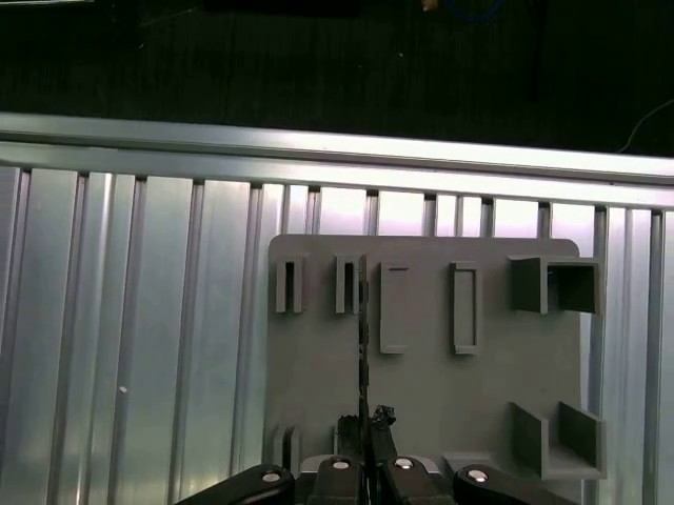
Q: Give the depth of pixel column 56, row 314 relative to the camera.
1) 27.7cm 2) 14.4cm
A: 1) 27.7cm
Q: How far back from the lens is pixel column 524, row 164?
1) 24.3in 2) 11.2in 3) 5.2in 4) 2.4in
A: 2) 11.2in
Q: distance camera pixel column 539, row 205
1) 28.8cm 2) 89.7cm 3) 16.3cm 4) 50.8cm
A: 1) 28.8cm
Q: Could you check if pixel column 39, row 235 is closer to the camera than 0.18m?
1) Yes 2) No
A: 2) No
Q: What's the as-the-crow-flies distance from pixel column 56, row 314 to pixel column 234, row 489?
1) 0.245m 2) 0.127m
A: 1) 0.245m
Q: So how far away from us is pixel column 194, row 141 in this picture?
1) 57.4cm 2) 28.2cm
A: 2) 28.2cm
